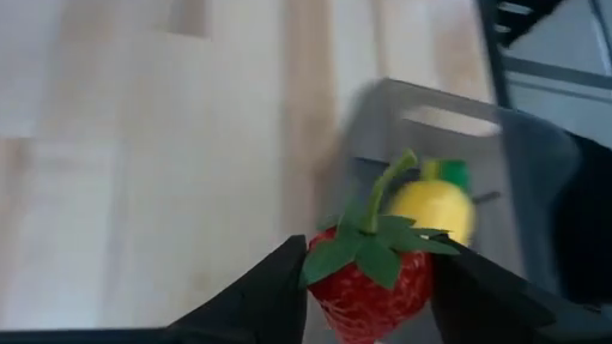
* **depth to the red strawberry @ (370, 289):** 9 centimetres
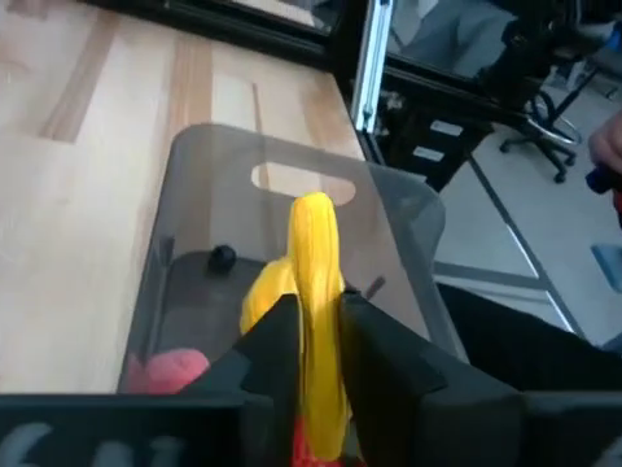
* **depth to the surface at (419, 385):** 6 centimetres
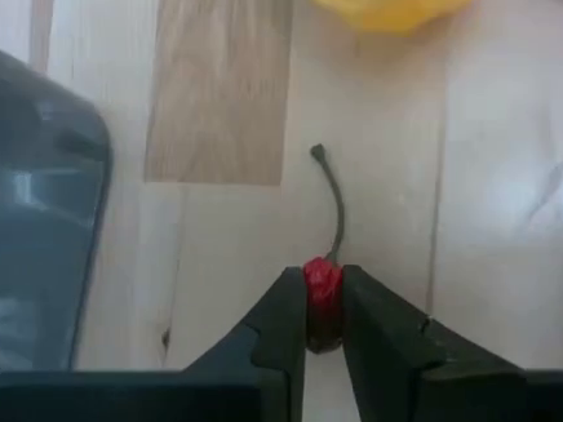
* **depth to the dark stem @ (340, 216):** 12 centimetres
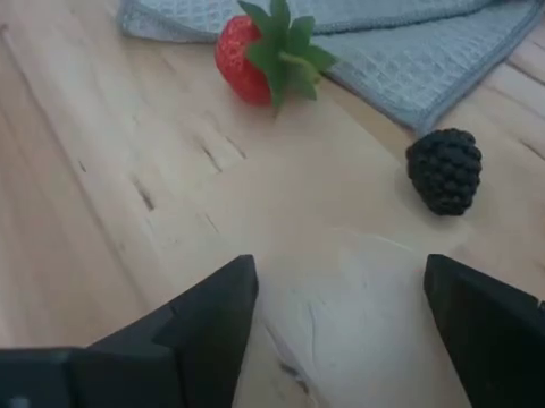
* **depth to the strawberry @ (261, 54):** 13 centimetres
